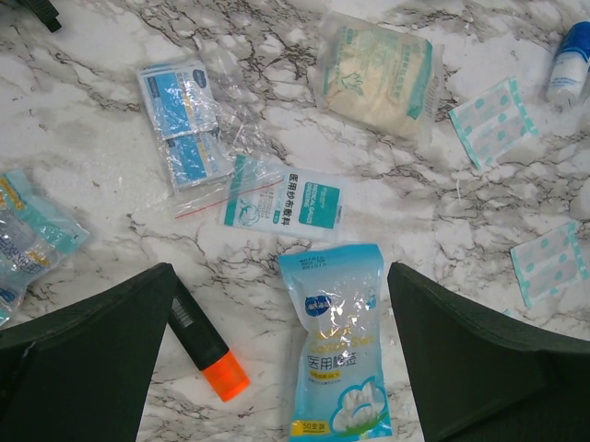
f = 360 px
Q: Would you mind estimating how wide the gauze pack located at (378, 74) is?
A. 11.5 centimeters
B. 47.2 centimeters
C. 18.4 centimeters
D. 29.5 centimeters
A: A
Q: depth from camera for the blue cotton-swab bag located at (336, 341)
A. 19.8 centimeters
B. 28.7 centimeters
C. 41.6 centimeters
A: B
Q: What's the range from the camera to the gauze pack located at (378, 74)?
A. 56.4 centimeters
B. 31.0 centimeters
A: B
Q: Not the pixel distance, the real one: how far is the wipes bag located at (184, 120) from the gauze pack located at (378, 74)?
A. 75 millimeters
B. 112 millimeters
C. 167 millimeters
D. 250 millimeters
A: C
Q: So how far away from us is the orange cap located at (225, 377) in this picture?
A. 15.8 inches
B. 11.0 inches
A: B
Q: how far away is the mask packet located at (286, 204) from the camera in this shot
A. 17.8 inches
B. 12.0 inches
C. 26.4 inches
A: B
